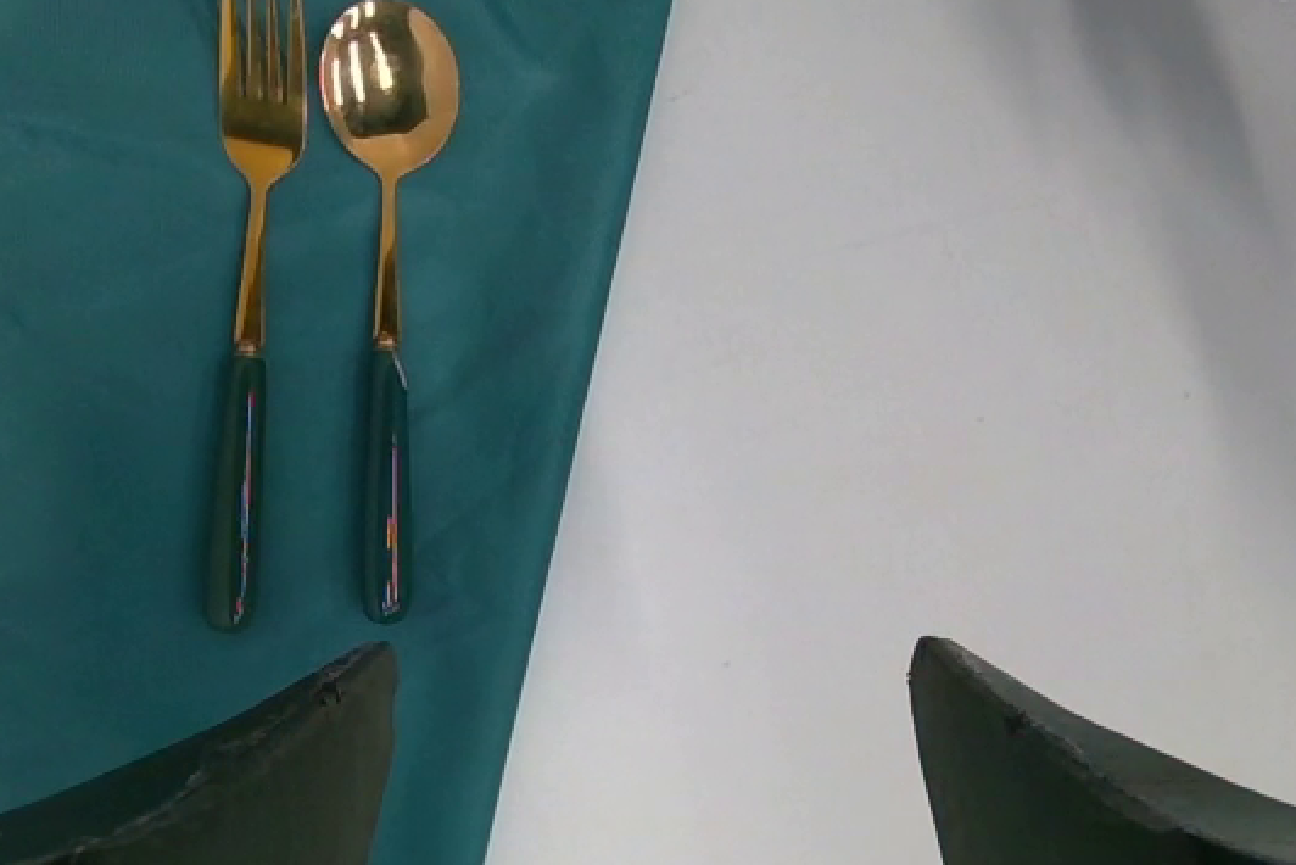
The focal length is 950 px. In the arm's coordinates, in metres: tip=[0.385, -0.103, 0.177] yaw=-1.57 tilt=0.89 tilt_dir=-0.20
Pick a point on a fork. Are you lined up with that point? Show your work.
Fork: at (244, 325)
Going straight down, the gripper lands at: (540, 600)
Error right in the image ≈ -0.089 m
Error up in the image ≈ 0.086 m
Image right, in the arm's axes = (cos(yaw), sin(yaw)) = (cos(-1.57), sin(-1.57)) = (0.001, -1.000)
Image up, in the arm's axes = (-sin(yaw), cos(yaw)) = (1.000, 0.001)
Move = error right × image right + error up × image up = -0.089 × (0.001, -1.000) + 0.086 × (1.000, 0.001) = (0.086, 0.089) m
Target = tip + move = (0.385, -0.103) + (0.086, 0.089) = (0.471, -0.014) m
Length of the move = √(0.086² + 0.089²) = 0.124 m
Lined up (within 0.02 m)? 0.124 ≥ 0.02, so no
